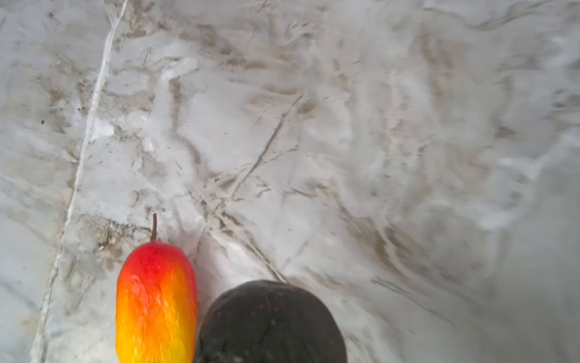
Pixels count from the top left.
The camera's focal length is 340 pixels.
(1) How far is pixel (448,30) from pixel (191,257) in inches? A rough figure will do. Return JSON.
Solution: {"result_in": 10}
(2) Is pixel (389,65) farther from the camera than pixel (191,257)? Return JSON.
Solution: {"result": true}
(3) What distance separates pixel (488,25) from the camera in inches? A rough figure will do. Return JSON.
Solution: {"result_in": 11}
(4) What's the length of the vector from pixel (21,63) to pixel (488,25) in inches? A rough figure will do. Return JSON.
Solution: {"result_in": 15}
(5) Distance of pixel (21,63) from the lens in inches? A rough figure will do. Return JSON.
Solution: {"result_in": 10}
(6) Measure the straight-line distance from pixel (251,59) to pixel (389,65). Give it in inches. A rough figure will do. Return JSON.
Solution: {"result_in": 4}
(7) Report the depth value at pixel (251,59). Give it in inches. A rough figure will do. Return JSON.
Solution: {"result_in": 10}
